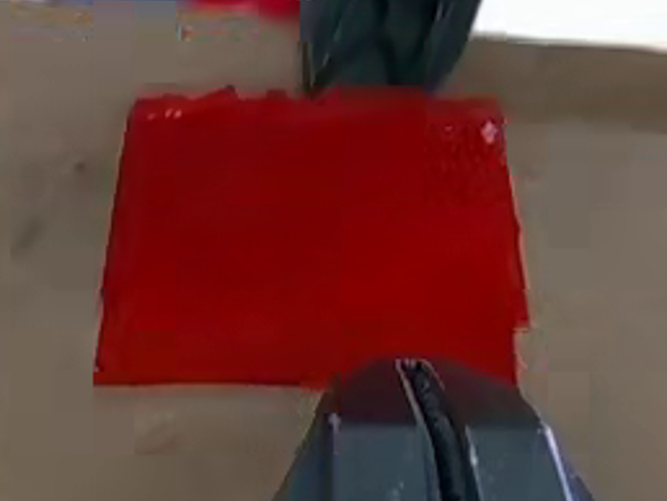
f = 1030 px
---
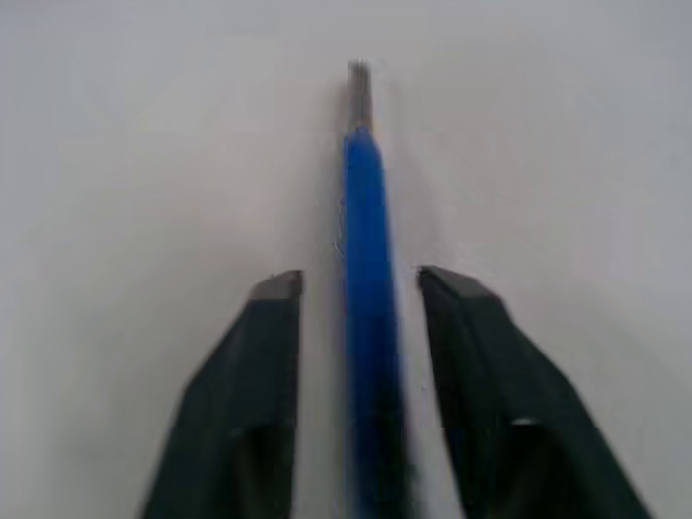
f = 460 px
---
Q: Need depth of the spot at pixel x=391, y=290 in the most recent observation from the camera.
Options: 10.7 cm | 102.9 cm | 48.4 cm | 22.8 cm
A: 10.7 cm
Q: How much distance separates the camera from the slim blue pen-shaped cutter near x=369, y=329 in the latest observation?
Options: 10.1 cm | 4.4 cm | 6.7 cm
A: 10.1 cm
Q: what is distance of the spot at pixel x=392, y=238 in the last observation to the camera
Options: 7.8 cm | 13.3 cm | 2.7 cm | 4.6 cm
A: 13.3 cm
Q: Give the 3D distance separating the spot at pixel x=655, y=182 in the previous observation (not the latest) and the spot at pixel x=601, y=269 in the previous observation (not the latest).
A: 1.9 cm
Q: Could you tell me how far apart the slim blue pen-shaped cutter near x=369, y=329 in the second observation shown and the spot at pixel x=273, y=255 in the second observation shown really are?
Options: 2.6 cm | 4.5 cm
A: 4.5 cm
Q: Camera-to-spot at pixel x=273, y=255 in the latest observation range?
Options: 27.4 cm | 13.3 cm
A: 13.3 cm
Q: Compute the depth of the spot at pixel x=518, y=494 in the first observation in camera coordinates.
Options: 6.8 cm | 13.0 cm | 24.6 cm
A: 6.8 cm
